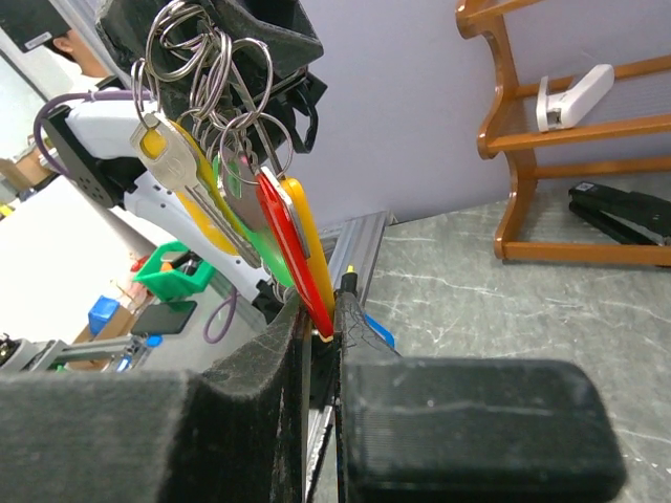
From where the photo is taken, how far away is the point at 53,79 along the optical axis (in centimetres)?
266.3

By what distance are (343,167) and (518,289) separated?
0.375 m

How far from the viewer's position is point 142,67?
0.110 metres

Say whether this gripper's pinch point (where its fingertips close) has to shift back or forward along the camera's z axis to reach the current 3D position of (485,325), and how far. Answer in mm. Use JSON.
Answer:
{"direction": "forward", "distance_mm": 352}

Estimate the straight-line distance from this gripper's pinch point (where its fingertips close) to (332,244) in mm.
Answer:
658

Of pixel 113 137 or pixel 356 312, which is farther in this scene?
pixel 113 137

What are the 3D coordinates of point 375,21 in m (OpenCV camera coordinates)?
(0.045, -0.314, 0.567)

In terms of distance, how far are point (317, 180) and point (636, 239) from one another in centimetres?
51.4

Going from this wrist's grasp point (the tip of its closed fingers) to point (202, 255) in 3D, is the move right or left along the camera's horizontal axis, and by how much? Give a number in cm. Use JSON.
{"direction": "left", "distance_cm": 16.6}

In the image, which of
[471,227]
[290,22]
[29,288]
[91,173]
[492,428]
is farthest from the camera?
[29,288]

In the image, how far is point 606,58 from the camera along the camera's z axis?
512mm

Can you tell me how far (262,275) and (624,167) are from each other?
1.659 feet

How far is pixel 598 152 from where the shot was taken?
1.906ft

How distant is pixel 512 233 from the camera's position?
22.25 inches

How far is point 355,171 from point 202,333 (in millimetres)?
418

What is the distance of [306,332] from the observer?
0.409 ft

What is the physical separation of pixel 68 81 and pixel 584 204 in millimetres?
3161

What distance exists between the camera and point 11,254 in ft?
7.305

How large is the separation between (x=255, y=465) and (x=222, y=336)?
2.342 feet

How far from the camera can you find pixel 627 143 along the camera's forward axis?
0.557 m

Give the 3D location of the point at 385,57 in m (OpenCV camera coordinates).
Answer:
(0.061, -0.278, 0.596)

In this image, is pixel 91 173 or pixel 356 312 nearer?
pixel 356 312

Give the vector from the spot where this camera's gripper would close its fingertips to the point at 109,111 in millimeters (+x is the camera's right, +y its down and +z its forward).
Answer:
(-217, -146, 235)

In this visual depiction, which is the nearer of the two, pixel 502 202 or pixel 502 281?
pixel 502 281

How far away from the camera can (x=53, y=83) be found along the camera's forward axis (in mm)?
2688

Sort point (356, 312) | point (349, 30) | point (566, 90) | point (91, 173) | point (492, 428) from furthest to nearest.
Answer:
point (349, 30), point (566, 90), point (91, 173), point (356, 312), point (492, 428)

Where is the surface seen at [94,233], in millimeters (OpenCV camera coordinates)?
(-1594, -99, 2624)
